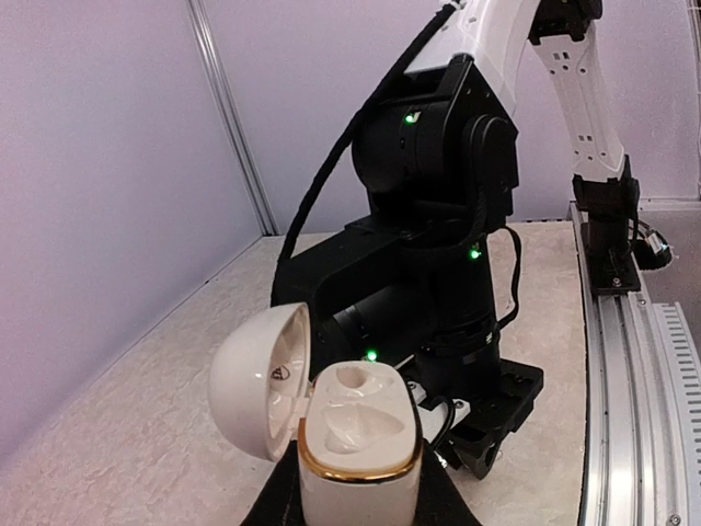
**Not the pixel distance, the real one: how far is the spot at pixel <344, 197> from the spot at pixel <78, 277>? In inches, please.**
23.2 inches

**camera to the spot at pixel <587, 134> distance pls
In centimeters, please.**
36.8 centimeters

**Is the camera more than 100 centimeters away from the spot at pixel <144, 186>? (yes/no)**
no

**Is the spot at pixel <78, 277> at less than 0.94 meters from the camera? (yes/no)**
yes

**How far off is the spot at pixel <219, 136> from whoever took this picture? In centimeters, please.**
87.4 centimeters

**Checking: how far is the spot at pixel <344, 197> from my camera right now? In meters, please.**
0.880 meters

